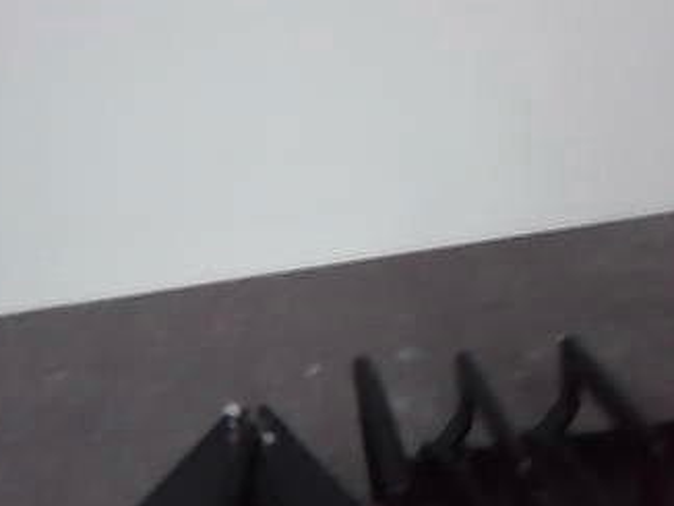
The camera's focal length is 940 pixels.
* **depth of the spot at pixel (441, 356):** 63.4 centimetres.
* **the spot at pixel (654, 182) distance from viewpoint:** 84.4 centimetres.
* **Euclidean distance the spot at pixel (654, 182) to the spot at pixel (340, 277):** 28.7 centimetres.
